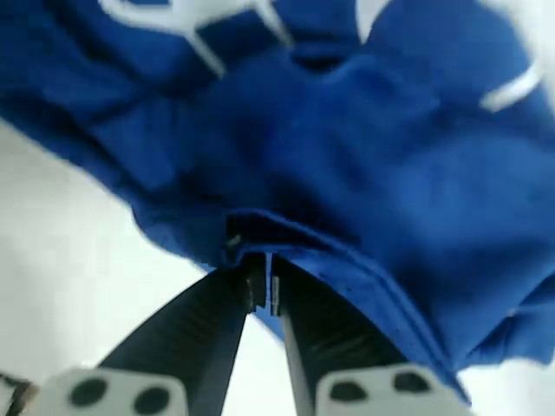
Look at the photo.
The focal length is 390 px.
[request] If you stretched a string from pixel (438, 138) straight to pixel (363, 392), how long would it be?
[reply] 75 millimetres
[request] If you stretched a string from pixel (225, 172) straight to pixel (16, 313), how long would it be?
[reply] 132 millimetres
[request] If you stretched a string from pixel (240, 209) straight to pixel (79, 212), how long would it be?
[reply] 69 millimetres
